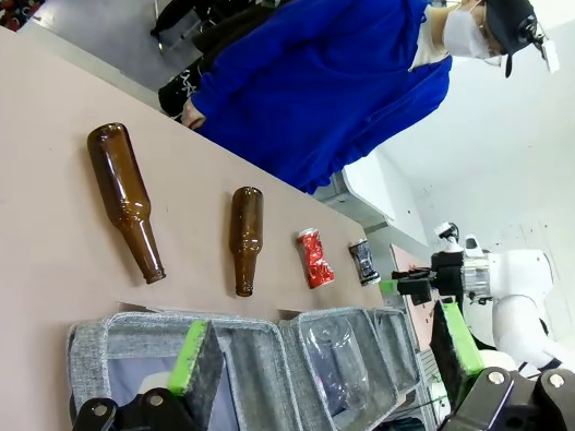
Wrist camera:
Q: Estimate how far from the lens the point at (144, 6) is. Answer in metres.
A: ~1.985 metres.
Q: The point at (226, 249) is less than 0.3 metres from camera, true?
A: No.
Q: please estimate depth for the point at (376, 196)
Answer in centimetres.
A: ~170.9 centimetres.
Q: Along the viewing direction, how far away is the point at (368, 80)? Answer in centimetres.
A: ~83.7 centimetres.
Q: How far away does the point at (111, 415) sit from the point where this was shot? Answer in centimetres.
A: ~8.6 centimetres.
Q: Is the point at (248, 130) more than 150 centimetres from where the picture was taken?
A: No.
